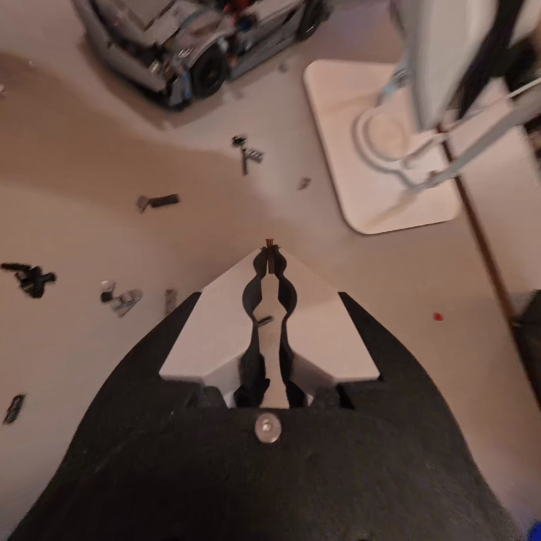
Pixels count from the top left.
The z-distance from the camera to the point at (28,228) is 179mm.
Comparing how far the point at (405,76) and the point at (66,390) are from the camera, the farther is the point at (405,76).
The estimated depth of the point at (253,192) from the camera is 231mm.
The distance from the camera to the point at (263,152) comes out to 242mm.
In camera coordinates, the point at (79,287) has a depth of 179mm.
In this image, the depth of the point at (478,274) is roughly 280mm.
